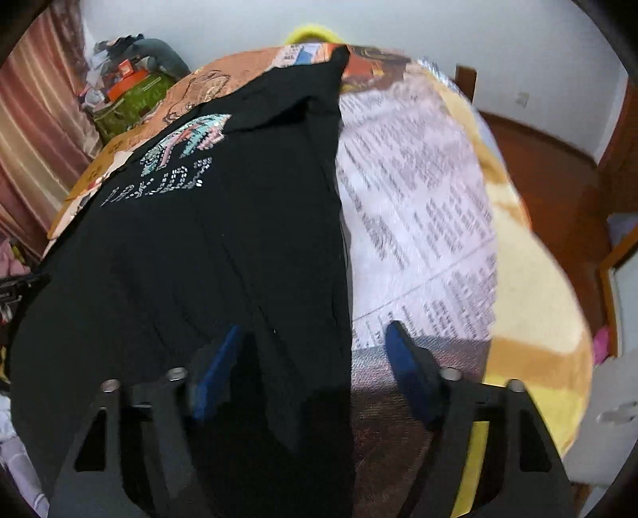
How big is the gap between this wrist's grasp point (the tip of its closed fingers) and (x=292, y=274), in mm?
35

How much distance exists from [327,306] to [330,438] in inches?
2.66

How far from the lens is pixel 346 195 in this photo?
15.0 cm

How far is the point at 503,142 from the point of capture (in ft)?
3.106

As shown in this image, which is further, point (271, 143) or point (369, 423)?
point (271, 143)

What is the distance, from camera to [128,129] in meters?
1.109

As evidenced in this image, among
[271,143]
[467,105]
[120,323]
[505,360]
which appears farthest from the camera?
[467,105]

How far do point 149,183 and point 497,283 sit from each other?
0.321 meters

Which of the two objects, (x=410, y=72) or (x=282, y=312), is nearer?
(x=282, y=312)

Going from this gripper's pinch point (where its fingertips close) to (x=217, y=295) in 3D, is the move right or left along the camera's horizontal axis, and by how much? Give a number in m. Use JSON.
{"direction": "left", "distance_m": 0.055}

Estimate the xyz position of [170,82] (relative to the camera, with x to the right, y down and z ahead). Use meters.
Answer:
(-0.957, -1.266, 1.123)

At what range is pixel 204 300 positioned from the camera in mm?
135

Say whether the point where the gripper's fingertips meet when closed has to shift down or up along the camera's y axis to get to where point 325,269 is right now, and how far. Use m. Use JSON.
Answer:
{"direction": "up", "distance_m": 0.035}

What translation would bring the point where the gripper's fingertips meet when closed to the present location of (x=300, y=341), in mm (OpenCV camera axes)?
(-6, 1, -9)

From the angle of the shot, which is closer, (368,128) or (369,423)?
(369,423)

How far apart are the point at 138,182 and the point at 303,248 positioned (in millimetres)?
244

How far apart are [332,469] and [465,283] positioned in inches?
4.50

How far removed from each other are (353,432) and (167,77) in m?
1.947

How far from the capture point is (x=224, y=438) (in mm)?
90

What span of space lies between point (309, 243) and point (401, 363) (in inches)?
3.31

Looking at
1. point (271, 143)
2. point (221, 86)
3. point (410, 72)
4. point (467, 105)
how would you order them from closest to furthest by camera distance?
point (271, 143) → point (467, 105) → point (410, 72) → point (221, 86)

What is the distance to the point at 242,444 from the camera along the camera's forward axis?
0.091 m

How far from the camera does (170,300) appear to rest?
0.454ft

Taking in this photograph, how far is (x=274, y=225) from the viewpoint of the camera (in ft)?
0.497

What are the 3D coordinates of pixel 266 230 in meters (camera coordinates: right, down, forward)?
(-0.027, -0.023, 0.151)

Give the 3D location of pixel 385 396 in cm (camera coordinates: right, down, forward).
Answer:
(3.6, 6.2, 10.3)

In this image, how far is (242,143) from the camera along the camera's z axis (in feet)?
0.649
